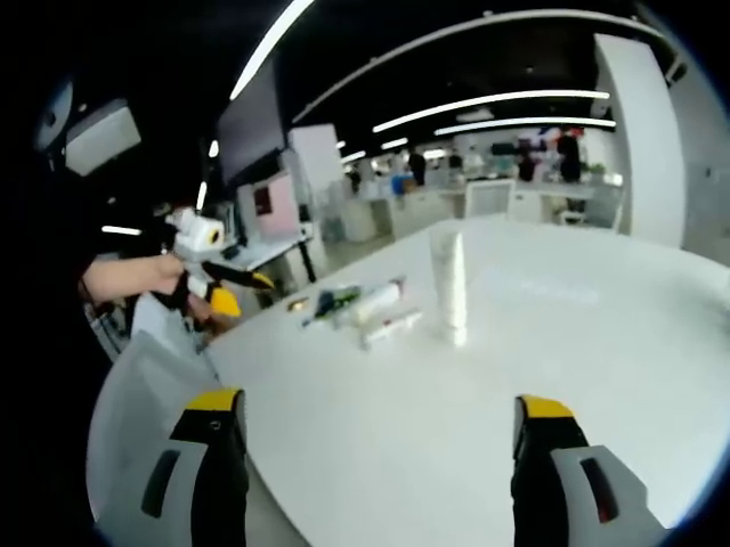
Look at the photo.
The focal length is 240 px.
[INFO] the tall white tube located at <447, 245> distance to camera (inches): 12.2
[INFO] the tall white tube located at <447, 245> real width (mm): 42
